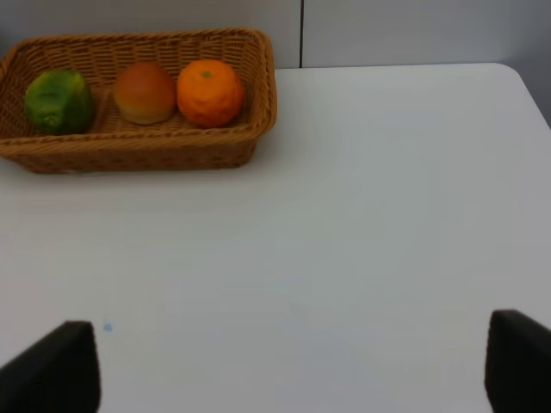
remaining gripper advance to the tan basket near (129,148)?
37.8cm.

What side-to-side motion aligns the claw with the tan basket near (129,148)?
Left 14.0cm.

